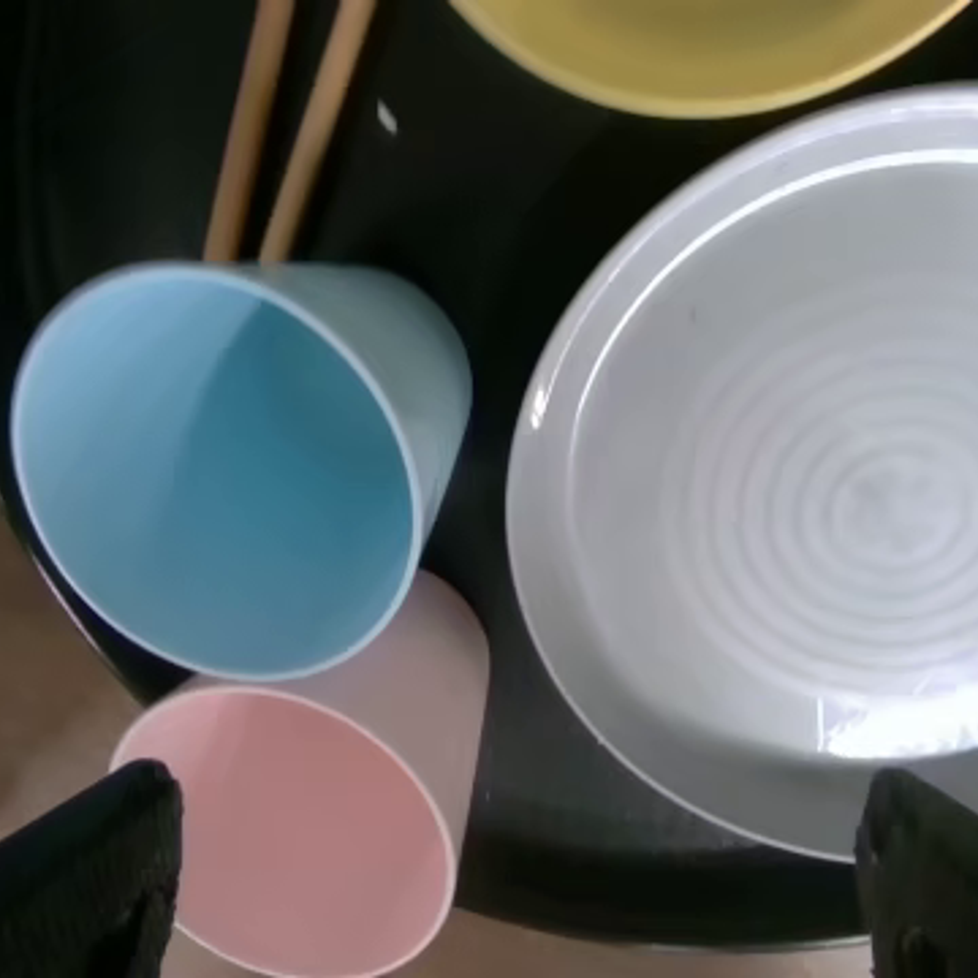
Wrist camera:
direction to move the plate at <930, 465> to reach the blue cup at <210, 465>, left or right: left
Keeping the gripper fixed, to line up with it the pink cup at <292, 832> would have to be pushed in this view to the right.
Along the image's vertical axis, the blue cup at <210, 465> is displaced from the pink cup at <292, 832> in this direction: up.
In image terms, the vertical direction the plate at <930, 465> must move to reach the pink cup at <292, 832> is down.
